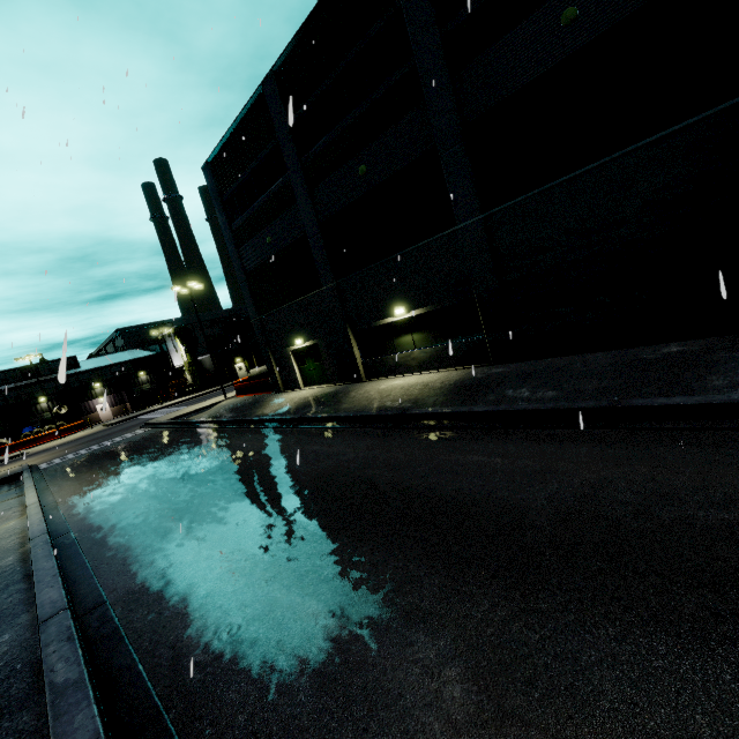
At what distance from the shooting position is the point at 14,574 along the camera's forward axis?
26.2 feet

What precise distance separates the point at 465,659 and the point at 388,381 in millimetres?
13838

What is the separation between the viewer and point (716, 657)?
2523 millimetres

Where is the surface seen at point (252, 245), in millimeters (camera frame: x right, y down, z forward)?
(-7087, -7506, 22344)

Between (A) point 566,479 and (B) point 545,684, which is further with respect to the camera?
(A) point 566,479

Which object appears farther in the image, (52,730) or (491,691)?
(52,730)

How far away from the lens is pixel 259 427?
50.1ft

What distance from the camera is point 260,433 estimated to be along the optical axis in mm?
14203

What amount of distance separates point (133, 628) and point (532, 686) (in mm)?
4720

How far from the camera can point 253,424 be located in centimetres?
1620

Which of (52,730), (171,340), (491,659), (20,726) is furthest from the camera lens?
(171,340)

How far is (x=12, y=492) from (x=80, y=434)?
96.0ft

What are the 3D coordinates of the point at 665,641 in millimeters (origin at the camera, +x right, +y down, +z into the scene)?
(2178, 1999, 2717)

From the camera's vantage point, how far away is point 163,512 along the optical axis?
862cm

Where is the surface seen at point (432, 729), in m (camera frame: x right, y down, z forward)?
(0.44, 2.52, 2.59)

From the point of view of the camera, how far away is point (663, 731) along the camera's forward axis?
87.6 inches

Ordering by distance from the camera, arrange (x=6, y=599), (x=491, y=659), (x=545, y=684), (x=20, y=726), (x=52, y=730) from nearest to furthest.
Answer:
1. (x=545, y=684)
2. (x=491, y=659)
3. (x=52, y=730)
4. (x=20, y=726)
5. (x=6, y=599)

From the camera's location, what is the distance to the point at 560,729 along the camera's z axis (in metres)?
2.38

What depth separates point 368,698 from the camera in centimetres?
294

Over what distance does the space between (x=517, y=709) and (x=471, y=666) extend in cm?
44

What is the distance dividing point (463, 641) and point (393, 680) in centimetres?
67

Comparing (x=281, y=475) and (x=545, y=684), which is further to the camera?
(x=281, y=475)

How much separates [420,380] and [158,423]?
2197 cm
